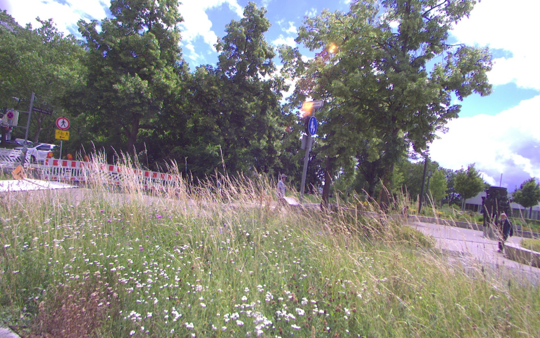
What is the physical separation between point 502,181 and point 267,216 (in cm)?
5562

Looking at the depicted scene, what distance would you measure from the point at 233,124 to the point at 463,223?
70.6ft

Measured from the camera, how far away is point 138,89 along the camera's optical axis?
14.8 metres

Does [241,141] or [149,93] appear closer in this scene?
[149,93]

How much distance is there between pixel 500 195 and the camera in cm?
2056

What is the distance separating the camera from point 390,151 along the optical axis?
11.8 meters

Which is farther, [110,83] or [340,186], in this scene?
[340,186]

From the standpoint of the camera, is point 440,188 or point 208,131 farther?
point 440,188

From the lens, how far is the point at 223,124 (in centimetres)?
1957

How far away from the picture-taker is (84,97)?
52.0 ft

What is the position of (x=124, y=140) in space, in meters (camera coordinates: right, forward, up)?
(-10.59, 21.60, 1.94)

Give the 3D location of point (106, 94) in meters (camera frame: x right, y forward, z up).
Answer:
(-8.42, 15.43, 3.68)

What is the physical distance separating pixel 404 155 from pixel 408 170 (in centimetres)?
6810

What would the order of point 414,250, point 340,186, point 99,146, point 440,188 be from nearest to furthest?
point 414,250
point 99,146
point 440,188
point 340,186

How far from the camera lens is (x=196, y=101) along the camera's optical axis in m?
16.9

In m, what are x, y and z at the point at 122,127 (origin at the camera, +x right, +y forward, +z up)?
(-8.99, 18.19, 2.43)

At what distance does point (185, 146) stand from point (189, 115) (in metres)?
2.18

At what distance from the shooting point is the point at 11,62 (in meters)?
29.1

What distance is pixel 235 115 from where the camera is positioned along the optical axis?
18.5m

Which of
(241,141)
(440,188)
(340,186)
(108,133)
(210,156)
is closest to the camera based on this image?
(210,156)

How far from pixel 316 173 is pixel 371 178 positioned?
22126 millimetres

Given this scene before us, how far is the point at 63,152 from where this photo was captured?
60.4 ft

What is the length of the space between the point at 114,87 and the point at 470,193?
110 ft
